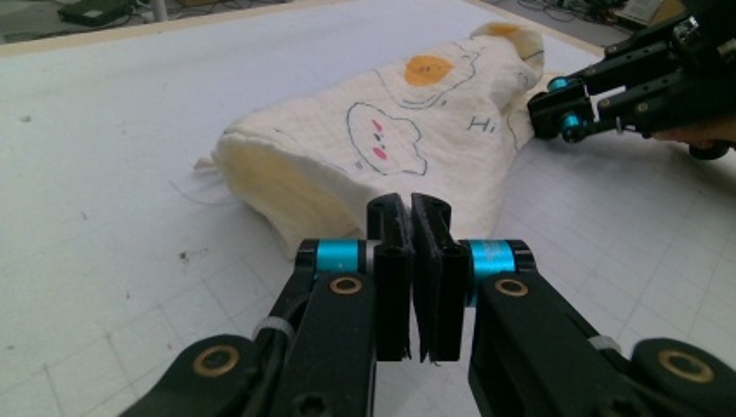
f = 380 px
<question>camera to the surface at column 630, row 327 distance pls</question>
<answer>That's 7.1in.</answer>
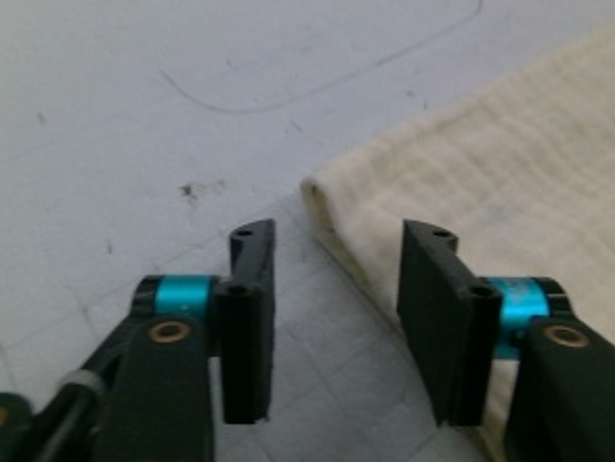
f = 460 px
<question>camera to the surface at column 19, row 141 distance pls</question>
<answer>That's 5.5in.</answer>
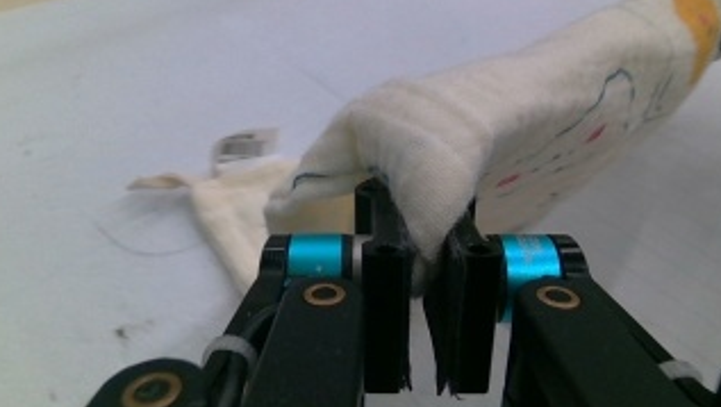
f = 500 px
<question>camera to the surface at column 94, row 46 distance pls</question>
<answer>That's 11.5in.</answer>
